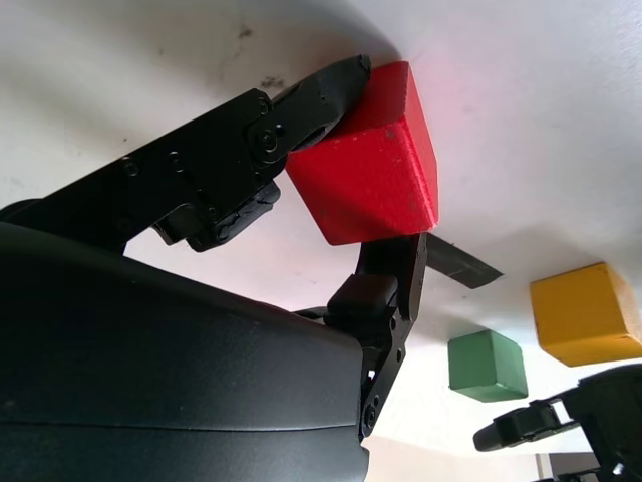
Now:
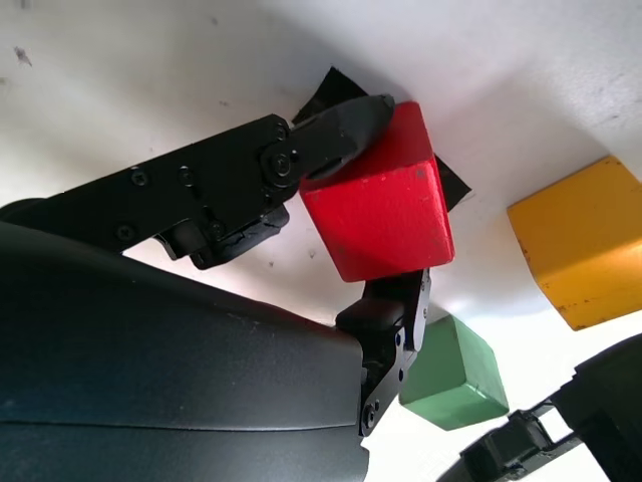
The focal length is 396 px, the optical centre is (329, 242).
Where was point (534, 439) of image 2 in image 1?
[545, 420]
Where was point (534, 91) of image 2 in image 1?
[547, 232]
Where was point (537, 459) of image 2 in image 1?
[546, 433]
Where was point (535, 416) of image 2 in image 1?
[548, 403]
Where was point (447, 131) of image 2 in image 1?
[486, 248]
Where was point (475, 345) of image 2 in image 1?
[507, 351]
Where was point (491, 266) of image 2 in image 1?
[518, 308]
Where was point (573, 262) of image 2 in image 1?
[566, 340]
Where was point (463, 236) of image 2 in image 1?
[498, 294]
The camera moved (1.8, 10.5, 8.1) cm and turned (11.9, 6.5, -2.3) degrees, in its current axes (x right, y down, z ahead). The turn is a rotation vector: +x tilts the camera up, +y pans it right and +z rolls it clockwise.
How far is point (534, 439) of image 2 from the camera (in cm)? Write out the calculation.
In image 1: (545, 420)
Lens distortion: small
Without the rotation = (545, 420) rotated by (-11.9, -6.5, 2.3) degrees = (503, 525)
Parallax in y = 525 - 439 = 86 px
Pixels from centre = 525 - 242 = 283 px
Depth = (focal length * move down - pixels from centre * move ahead) / parallax = (396 * 10.5 - 283 * 8.1) / 86 = (4158 - 2292.3) / 86 = 1865.7 / 86 = 21.7 cm
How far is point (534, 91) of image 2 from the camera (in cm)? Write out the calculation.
In image 1: (547, 232)
Lens distortion: small
Without the rotation = (547, 232) rotated by (-11.9, -6.5, 2.3) degrees = (493, 321)
Parallax in y = 321 - 91 = 230 px
Pixels from centre = 321 - 242 = 79 px
Depth = (focal length * move down - pixels from centre * move ahead) / parallax = (396 * 10.5 - 79 * 8.1) / 230 = (4158 - 639.9) / 230 = 3518.1 / 230 = 15.3 cm
